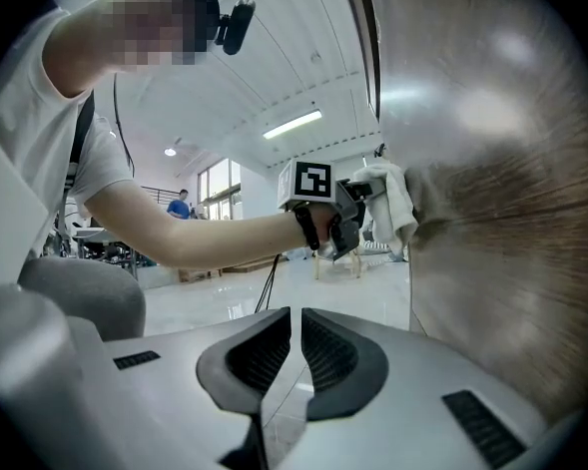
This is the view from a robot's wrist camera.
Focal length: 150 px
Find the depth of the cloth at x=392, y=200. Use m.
The distance between the lens and the cloth at x=392, y=200 is 0.234 meters.
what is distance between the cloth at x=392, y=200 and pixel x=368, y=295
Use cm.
As the crow flies, the cloth at x=392, y=200 to pixel x=368, y=295 is 94.7 centimeters.
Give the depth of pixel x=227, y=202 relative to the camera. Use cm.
The distance between the lens and pixel x=227, y=202 is 660.3 centimeters.
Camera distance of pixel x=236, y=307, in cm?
Looking through the camera, pixel x=236, y=307 is about 108.3 centimeters away.
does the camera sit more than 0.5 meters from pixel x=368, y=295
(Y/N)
Y
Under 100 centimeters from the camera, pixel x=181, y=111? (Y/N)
N
